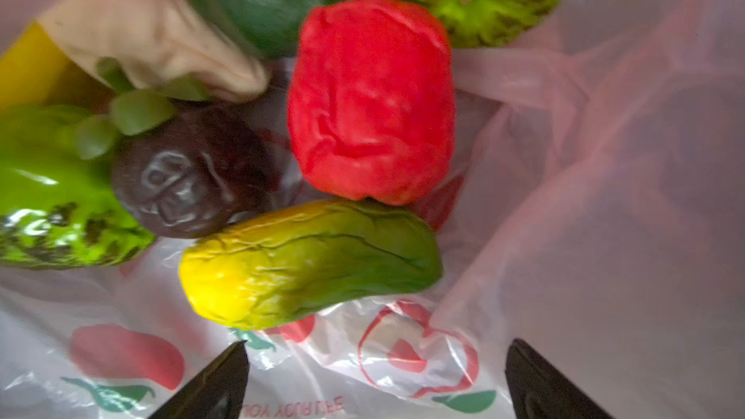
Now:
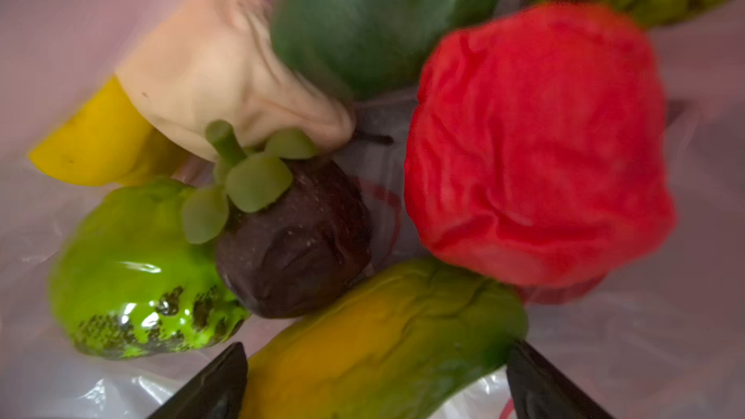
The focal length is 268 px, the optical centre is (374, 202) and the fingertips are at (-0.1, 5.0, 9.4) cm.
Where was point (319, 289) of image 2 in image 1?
[198, 209]
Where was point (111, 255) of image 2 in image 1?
[6, 162]
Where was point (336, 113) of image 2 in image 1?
[249, 63]
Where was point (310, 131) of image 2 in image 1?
[222, 76]
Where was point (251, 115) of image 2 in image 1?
[165, 54]
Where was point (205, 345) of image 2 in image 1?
[94, 262]
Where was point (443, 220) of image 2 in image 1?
[304, 145]
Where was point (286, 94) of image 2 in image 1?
[198, 38]
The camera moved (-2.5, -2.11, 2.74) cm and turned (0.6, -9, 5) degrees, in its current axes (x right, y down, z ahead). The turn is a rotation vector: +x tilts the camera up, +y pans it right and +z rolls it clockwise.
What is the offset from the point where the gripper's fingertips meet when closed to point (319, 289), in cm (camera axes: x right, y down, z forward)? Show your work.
Match in image 1: (198, 209)
Lens distortion: small
Without the rotation = (198, 209) rotated by (-0.6, 9, -5) degrees = (254, 223)
Disparity in y = 223 - 289 = -66 px
Pixels from centre = 223 - 202 = 21 px
Depth = (focal length × move down - pixels from centre × move ahead) / disparity = (268 × (-2.11) - 21 × 2.74) / (-66) = (-565.48 - 57.54) / (-66) = -623.02 / (-66) = 9.4 cm
Right of the camera ≈ -1.9 cm
Down from the camera ≈ 2.9 cm
From the fingertips = (right, down, depth) - fingertips = (-1.9, 2.9, 9.4) - (-0.1, 5.0, 9.4) = (-1.8, -2.1, 0.0) cm
Is that point where the fingertips would close? no
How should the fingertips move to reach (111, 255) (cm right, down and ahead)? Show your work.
Match in image 1: (6, 162)
Lens distortion: small, but non-square pixels can throw off triangulation
Estimated depth ≈ 9.8 cm
Right of the camera ≈ -9.7 cm
Down from the camera ≈ 1.8 cm
From the fingertips = (right, down, depth) - fingertips = (-9.7, 1.8, 9.8) - (-0.1, 5.0, 9.4) = (-9.6, -3.2, 0.4) cm
Is that point where the fingertips would close? no
